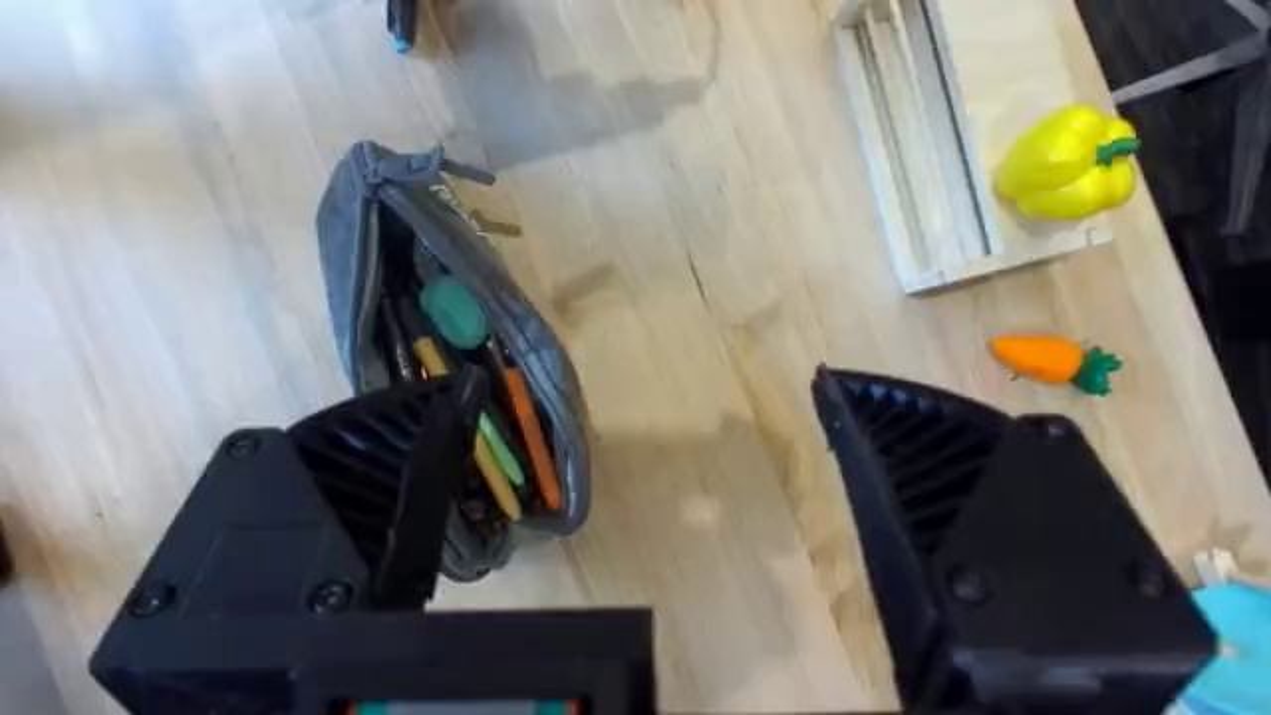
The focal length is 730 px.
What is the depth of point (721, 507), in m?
0.445
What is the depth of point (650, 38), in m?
0.462
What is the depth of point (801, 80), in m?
0.474
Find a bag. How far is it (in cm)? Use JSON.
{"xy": [400, 235], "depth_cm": 36.3}
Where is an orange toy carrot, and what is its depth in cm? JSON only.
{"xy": [1047, 358], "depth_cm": 46.0}
